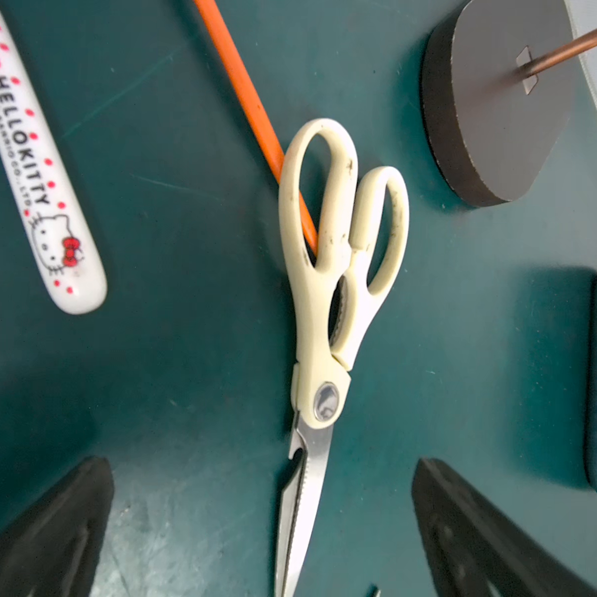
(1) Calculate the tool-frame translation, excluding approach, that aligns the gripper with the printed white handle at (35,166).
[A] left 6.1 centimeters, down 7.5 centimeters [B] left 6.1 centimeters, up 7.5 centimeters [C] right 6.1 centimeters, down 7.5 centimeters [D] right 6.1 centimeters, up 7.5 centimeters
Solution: B
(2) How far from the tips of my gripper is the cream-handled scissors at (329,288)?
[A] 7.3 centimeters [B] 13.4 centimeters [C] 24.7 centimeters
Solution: A
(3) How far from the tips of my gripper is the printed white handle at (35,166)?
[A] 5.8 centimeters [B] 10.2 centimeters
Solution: B
